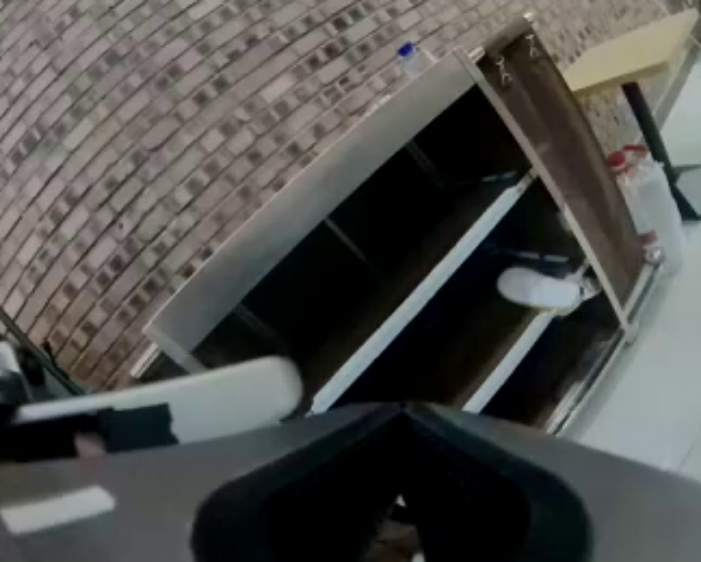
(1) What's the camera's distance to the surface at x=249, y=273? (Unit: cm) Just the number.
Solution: 51.3
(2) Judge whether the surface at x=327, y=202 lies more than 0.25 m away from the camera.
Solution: Yes.
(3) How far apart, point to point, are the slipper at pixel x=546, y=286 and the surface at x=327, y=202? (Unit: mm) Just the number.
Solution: 586
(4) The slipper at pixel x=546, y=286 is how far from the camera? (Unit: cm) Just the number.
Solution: 72.8
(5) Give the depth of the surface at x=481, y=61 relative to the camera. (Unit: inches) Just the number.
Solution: 21.4
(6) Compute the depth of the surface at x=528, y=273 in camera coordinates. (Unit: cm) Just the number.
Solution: 81.0
